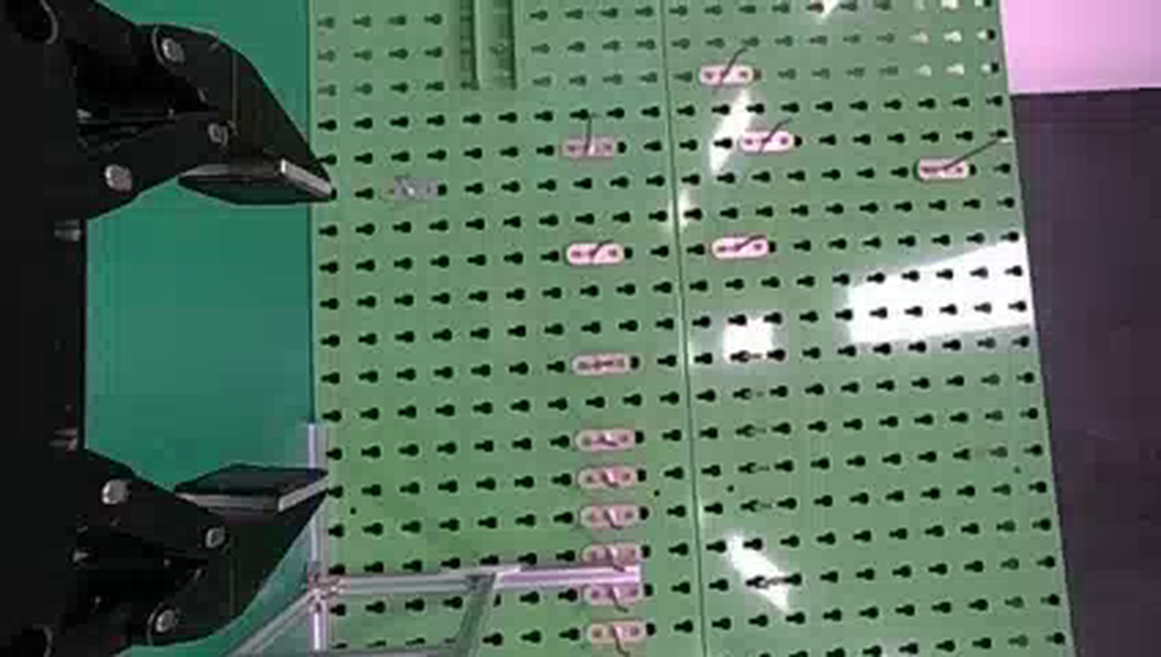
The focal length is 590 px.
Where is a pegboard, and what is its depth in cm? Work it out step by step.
Pixel: (647, 250)
Edges: (316, 328), (1030, 328)
Apparent size = 1030 - 316 = 714 px
True size ≈ 98.4 cm
Depth = focal length · true size / apparent size = 590 · 98.4 / 714 = 81.3 cm
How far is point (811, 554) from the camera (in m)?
0.785
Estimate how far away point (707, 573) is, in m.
0.778
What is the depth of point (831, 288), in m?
0.815
